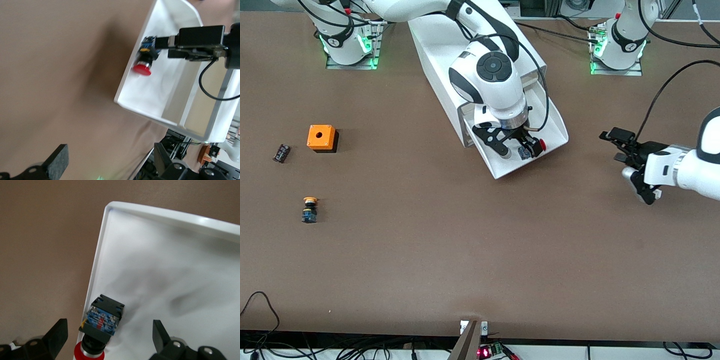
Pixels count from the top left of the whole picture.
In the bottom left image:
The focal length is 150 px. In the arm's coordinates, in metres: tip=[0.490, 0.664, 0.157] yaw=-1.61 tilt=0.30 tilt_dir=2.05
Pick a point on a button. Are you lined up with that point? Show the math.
Button: pixel (101, 320)
Where the gripper would land: (111, 323)
Gap right in the picture ≈ -0.008 m
Gap up in the picture ≈ 0.008 m
Picture right, in the arm's axes = (cos(yaw), sin(yaw)) = (cos(-1.61), sin(-1.61)) = (-0.039, -0.999)
Picture up, in the arm's axes = (-sin(yaw), cos(yaw)) = (0.999, -0.039)
Move = gap right · picture right + gap up · picture up = -0.008 · (-0.039, -0.999) + 0.008 · (0.999, -0.039) = (0.008, 0.008) m
Goal = tip + move = (0.490, 0.664) + (0.008, 0.008) = (0.498, 0.672) m
Length of the move = √(0.008² + 0.008²) = 0.011 m
Lined up (within 0.02 m)? 0.011 < 0.02, so yes
